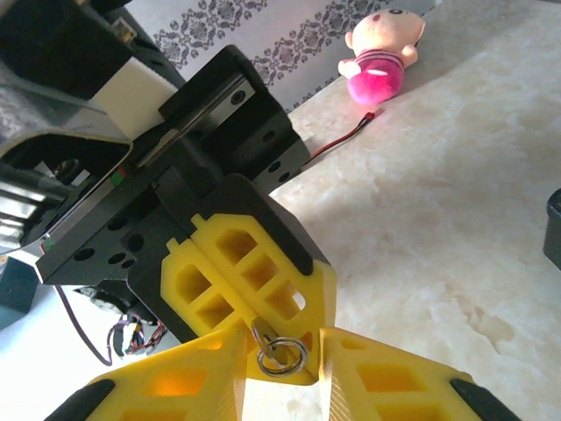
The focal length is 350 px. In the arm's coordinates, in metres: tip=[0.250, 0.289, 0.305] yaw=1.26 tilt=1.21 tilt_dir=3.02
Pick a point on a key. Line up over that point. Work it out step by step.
Key: pixel (261, 336)
Spot straight below the gripper: (307, 362)
Error right in the image ≈ -0.010 m
Error up in the image ≈ 0.006 m
Image right, in the arm's axes = (cos(yaw), sin(yaw)) = (cos(1.26), sin(1.26)) = (0.306, 0.952)
Image up, in the arm's axes = (-sin(yaw), cos(yaw)) = (-0.952, 0.306)
Move = error right · image right + error up · image up = -0.010 · (0.306, 0.952) + 0.006 · (-0.952, 0.306) = (-0.009, -0.008) m
Target = tip + move = (0.250, 0.289) + (-0.009, -0.008) = (0.241, 0.281) m
Distance to move = √((-0.009)² + (-0.008)²) = 0.012 m
Lined up already (within 0.02 m)? 0.012 < 0.02, so yes
